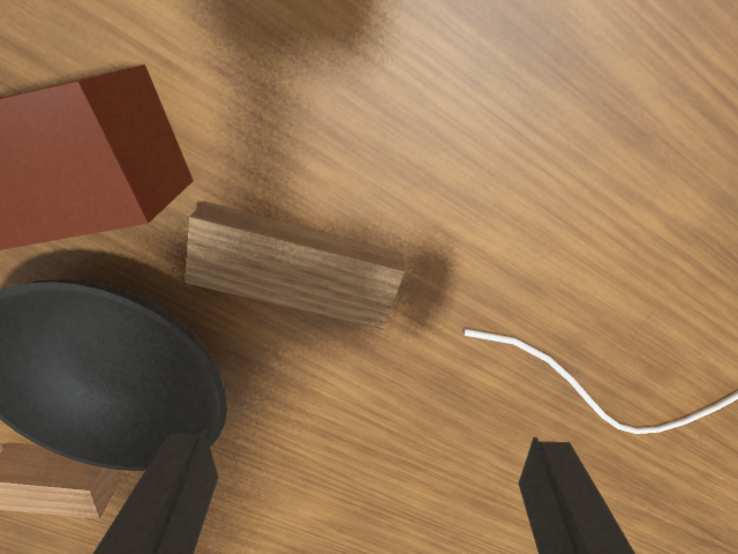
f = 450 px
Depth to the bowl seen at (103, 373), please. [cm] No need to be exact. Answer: 21
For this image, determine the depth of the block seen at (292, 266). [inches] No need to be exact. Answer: 7
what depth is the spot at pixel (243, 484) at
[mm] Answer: 264
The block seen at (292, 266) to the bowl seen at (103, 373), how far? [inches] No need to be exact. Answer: 5
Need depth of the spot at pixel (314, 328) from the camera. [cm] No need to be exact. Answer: 20
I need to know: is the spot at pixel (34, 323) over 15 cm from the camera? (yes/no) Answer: yes
